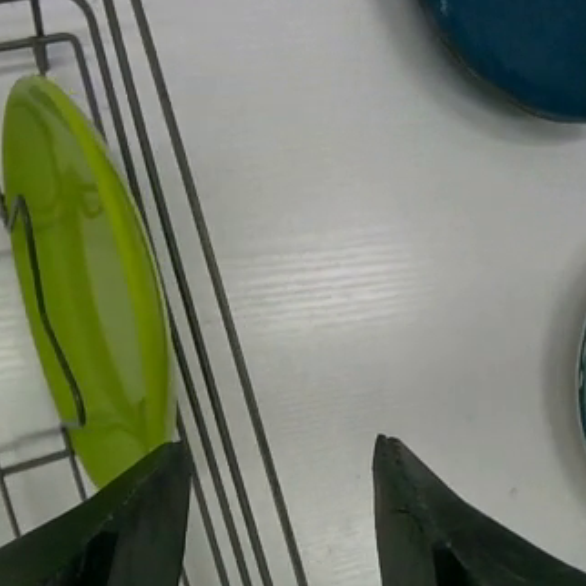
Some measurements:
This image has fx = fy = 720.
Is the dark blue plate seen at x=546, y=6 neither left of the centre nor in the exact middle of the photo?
Yes.
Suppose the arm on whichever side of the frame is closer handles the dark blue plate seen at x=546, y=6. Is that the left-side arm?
No.
